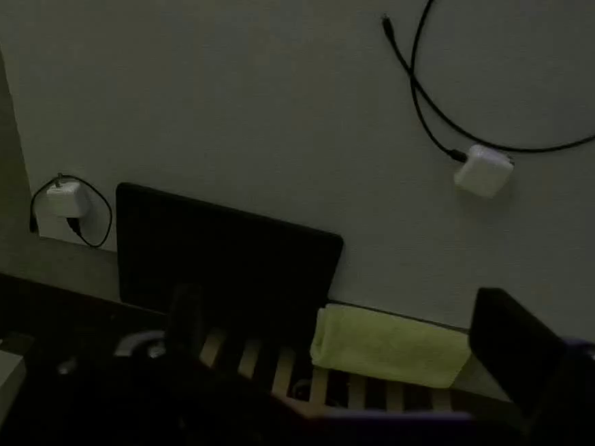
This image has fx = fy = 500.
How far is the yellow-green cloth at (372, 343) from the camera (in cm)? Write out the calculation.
Real size ≈ 21.5 cm
Edge pixels: (315, 332), (465, 362)
Apparent size = √((465 − 315)² + (362 − 332)²) = 153 px
Distance = focal length × real size ÷ apparent size = 500 × 21.5 ÷ 153 = 70.3 cm
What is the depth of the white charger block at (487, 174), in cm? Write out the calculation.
Real size ≈ 4.6 cm
Edge pixels: (465, 162), (504, 183)
Apparent size = √((504 − 465)² + (183 − 162)²) = 44 px
Distance = focal length × real size ÷ apparent size = 500 × 4.6 ÷ 44 = 52.3 cm
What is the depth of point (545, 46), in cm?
46.8
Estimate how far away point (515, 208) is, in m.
0.570
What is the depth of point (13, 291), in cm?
142.7
